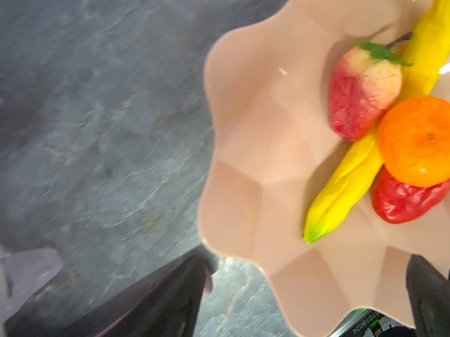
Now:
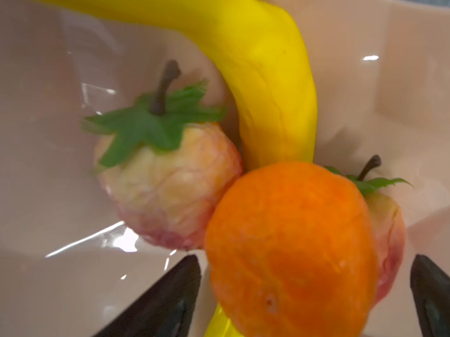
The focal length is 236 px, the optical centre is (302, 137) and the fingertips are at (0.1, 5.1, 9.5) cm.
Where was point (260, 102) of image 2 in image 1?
[423, 66]
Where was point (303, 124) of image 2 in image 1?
[429, 88]
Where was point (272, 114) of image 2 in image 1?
[423, 75]
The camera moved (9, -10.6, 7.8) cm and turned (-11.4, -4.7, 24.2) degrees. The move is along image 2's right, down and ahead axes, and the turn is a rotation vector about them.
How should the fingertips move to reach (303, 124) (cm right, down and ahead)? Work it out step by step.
In image 1: (429, 88)
Lens distortion: small
Corrected for the turn = (429, 88) rotated by (11.4, 4.7, -24.2) degrees = (421, -27)
Shift in y = -27 - 124 = -151 px
Pixels from centre = -27 - 137 = -164 px
Depth = (focal length · move down - pixels from centre · move ahead) / shift = (236 · (-10.6) - (-164) · 7.8) / (-151) = (-2501.6 - (-1279.2)) / (-151) = -1222.4 / (-151) = 8.1 cm
Right of the camera = (x - centre x) · depth / focal length = (303 - 302) · 8.1 / 236 = 0.0 cm
Down from the camera = (y - centre y) · depth / focal length = (124 - 137) · 8.1 / 236 = -0.4 cm
From the fingertips = (right, down, depth) - fingertips = (0.0, -0.4, 8.1) - (0.1, 5.1, 9.5) = (-0.1, -5.5, -1.4) cm
Would the fingertips close on that exact spot? no
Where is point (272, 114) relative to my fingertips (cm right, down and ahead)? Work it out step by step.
In image 1: (423, 75)
Lens distortion: small
Corrected for the turn = (423, 75) rotated by (11.4, 4.7, -24.2) degrees = (409, -39)
Shift in y = -39 - 114 = -153 px
Pixels from centre = -39 - 137 = -176 px
Depth = (focal length · move down - pixels from centre · move ahead) / shift = (236 · (-10.6) - (-176) · 7.8) / (-153) = (-2501.6 - (-1372.8)) / (-153) = -1128.8 / (-153) = 7.4 cm
Right of the camera = (x - centre x) · depth / focal length = (272 - 302) · 7.4 / 236 = -0.9 cm
Down from the camera = (y - centre y) · depth / focal length = (114 - 137) · 7.4 / 236 = -0.7 cm
From the fingertips = (right, down, depth) - fingertips = (-0.9, -0.7, 7.4) - (0.1, 5.1, 9.5) = (-1.0, -5.8, -2.1) cm
Would the fingertips close on that exact spot? no
